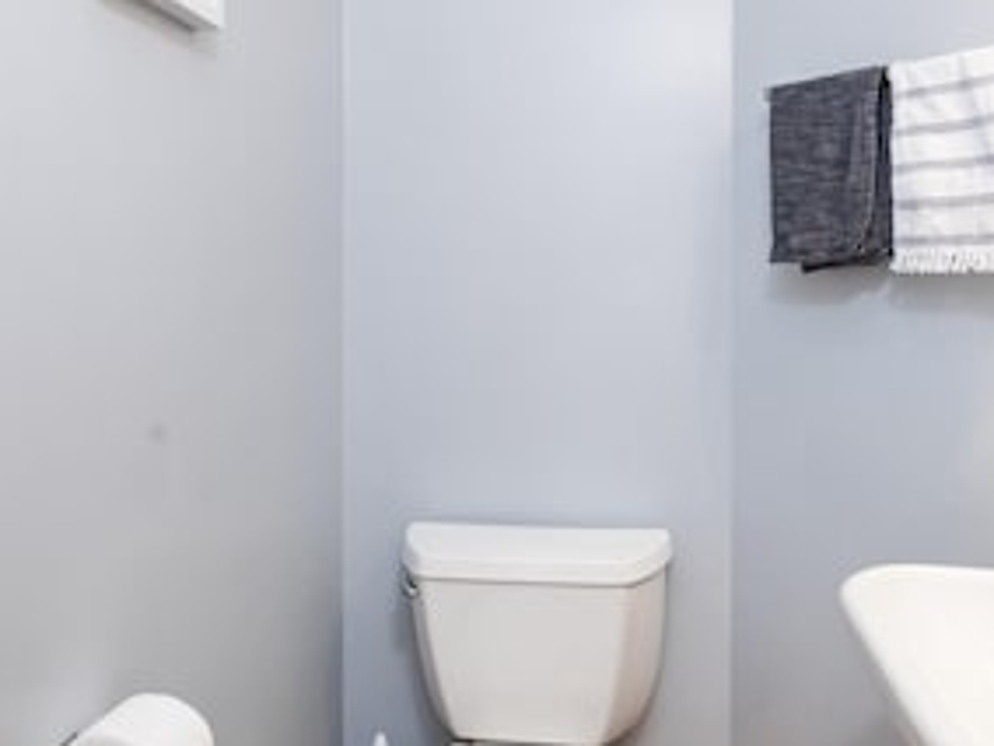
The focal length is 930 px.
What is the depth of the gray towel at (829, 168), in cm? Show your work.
Edge pixels: (829, 73), (832, 269)
Actual size ≈ 31.0 cm
Apparent size = √((832 - 829)² + (269 - 73)²) = 196 px
Distance = focal length · actual size / apparent size = 930 · 31.0 / 196 = 147.1 cm
